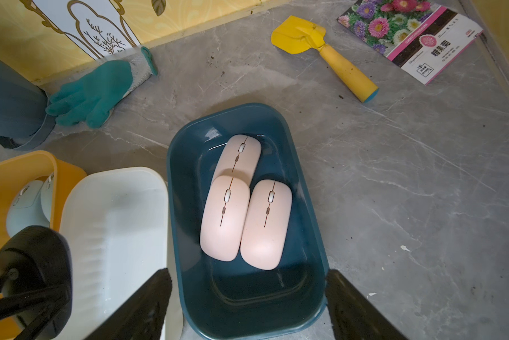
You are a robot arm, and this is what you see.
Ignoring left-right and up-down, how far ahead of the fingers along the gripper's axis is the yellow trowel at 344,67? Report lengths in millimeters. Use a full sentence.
Only counting the approach direction, the yellow trowel at 344,67 is forward of the fingertip plane by 255 mm.
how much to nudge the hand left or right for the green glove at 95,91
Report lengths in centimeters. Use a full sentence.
To line the gripper up with the green glove at 95,91, it needs to move 28.7 cm to the left.
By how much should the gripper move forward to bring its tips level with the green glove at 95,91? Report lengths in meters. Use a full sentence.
Projected onto the approach axis, the distance from the fingertips to the green glove at 95,91 comes to 0.329 m.
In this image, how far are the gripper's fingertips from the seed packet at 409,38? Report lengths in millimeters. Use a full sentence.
From the end effector fingertips to the seed packet at 409,38 it is 412 mm.
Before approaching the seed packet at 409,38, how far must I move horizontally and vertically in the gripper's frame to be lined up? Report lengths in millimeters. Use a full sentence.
Move the gripper 260 mm to the right and 128 mm up.
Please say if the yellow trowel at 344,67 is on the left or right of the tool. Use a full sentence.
The lateral correction needed for the yellow trowel at 344,67 is to the right.
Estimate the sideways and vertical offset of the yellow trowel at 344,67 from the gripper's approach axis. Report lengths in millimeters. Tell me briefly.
Go 149 mm to the right and 90 mm up.
